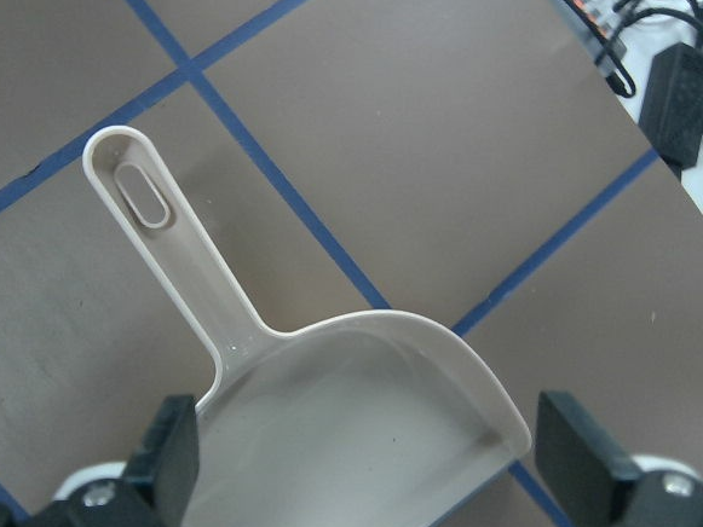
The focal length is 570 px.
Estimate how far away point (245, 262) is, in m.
0.347
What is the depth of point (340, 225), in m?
0.361
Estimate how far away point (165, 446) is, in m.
0.115
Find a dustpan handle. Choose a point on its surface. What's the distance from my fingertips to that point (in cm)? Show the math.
Where the fingertips would meet: pixel (366, 396), depth ~ 15.9 cm
Dustpan handle: pixel (126, 171), depth ~ 33.6 cm
Ahead = object depth - fingertip depth = 33.6 - 15.9 = 17.7 cm
Right of the fingertips ~ -13.0 cm
Down from the fingertips ~ -9.1 cm
Distance = sqrt(ahead**2 + right**2 + down**2) = sqrt(17.7**2 + (-13.0)**2 + (-9.1)**2) = 23.8 cm
